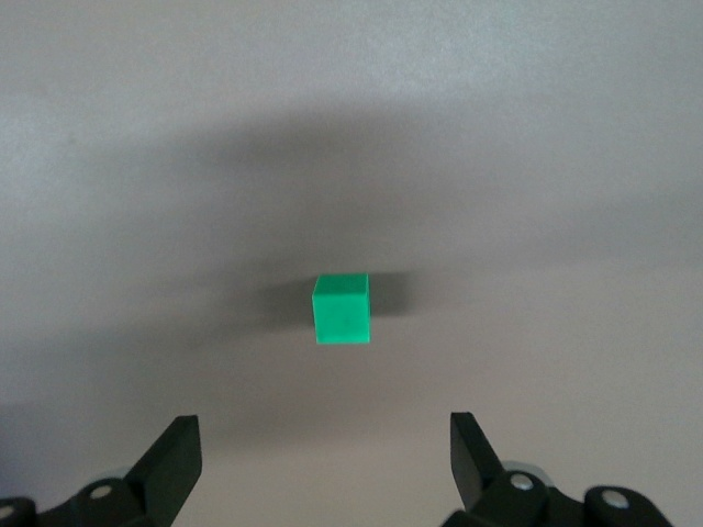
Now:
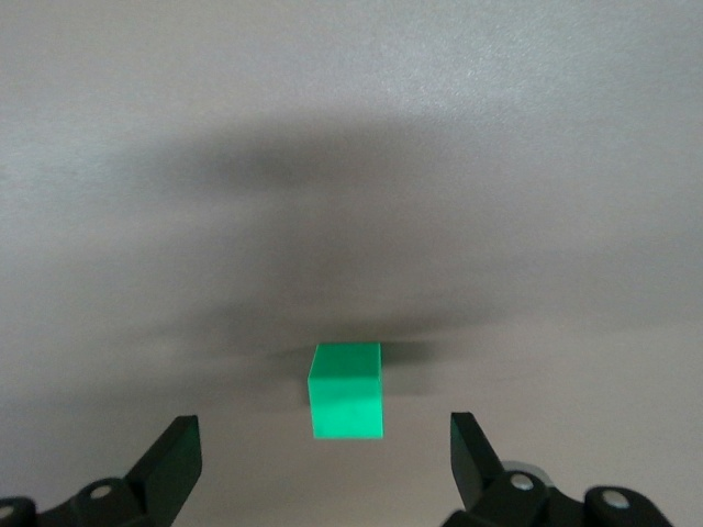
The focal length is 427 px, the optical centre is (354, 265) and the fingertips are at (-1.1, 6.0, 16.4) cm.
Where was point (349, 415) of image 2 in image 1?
[344, 324]
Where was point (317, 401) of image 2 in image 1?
[319, 312]
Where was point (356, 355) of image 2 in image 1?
[350, 281]
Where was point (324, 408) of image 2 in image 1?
[324, 319]
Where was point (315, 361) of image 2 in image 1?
[318, 285]
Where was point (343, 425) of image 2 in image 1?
[338, 332]
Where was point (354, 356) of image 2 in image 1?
[349, 281]
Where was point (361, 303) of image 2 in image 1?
[356, 243]
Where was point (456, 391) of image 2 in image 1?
[437, 314]
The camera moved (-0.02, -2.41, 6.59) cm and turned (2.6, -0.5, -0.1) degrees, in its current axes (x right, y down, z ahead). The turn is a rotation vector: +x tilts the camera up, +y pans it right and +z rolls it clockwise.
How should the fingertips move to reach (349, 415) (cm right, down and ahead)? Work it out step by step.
In image 1: (344, 324)
Lens distortion: small
Corrected for the turn = (344, 324) rotated by (-2.6, 0.5, 0.1) degrees = (348, 344)
Parallax in y = 344 − 415 = -71 px
Pixels from centre = 344 − 265 = 79 px
Depth = (focal length × move down − pixels from centre × move ahead) / parallax = (427 × (-2.41) − 79 × 6.59) / (-71) = (-1029.07 − 520.61) / (-71) = -1549.68 / (-71) = 21.8 cm
Right of the camera = (x − centre x) × depth / focal length = (349 − 354) × 21.8 / 427 = -0.3 cm
Down from the camera = (y − centre y) × depth / focal length = (415 − 265) × 21.8 / 427 = 7.7 cm
From the fingertips = (right, down, depth) − fingertips = (-0.3, 7.7, 21.8) − (-1.1, 6.0, 16.4) = (0.8, 1.7, 5.4) cm
Is that point where the fingertips would close? no
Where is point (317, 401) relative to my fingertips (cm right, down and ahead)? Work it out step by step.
In image 1: (319, 312)
Lens distortion: small
Corrected for the turn = (319, 312) rotated by (-2.6, 0.5, 0.1) degrees = (322, 332)
Parallax in y = 332 − 401 = -69 px
Pixels from centre = 332 − 265 = 67 px
Depth = (focal length × move down − pixels from centre × move ahead) / parallax = (427 × (-2.41) − 67 × 6.59) / (-69) = (-1029.07 − 441.53) / (-69) = -1470.6 / (-69) = 21.3 cm
Right of the camera = (x − centre x) × depth / focal length = (317 − 354) × 21.3 / 427 = -1.8 cm
Down from the camera = (y − centre y) × depth / focal length = (401 − 265) × 21.3 / 427 = 6.8 cm
From the fingertips = (right, down, depth) − fingertips = (-1.8, 6.8, 21.3) − (-1.1, 6.0, 16.4) = (-0.7, 0.8, 4.9) cm
Is that point where the fingertips would close? no
